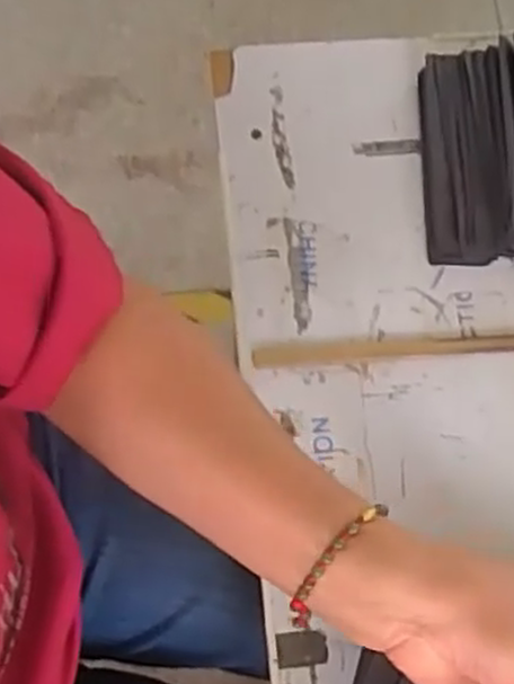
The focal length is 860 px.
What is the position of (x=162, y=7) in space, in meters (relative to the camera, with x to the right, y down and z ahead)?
(-0.162, -0.576, 1.596)

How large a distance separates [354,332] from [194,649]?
25.6 cm

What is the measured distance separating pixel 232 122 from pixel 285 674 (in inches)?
15.39

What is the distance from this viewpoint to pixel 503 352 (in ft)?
1.949

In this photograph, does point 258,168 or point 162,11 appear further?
point 162,11

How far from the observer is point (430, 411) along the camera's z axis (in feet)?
1.904

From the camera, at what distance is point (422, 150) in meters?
0.645

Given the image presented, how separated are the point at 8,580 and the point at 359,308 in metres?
0.306

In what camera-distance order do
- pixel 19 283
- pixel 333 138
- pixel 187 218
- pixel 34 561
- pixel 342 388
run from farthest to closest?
pixel 187 218 → pixel 333 138 → pixel 342 388 → pixel 34 561 → pixel 19 283

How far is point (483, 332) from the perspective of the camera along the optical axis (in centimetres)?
60.0

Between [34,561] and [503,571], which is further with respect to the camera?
[34,561]

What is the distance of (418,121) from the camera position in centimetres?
65.1

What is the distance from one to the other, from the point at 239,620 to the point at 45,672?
0.151 m

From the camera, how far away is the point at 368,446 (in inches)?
22.70

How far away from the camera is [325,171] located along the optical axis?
0.642 meters

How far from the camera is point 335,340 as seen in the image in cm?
59.2

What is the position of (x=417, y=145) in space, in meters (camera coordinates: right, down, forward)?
(0.118, -0.141, 0.646)

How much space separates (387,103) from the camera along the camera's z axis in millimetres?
655

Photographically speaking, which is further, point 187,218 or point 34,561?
point 187,218

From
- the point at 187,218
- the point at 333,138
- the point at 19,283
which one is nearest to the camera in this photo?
the point at 19,283

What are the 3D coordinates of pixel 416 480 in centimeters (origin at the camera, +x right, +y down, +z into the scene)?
(10.8, 9.4, 56.8)

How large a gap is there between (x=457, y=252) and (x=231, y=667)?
341 millimetres

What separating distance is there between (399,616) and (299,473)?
0.076m
